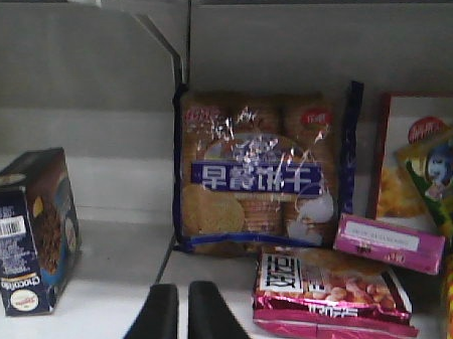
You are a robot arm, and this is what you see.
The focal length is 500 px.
- How wide does the pink box located at (403, 246) measure, in millimeters? Just the number.
= 32
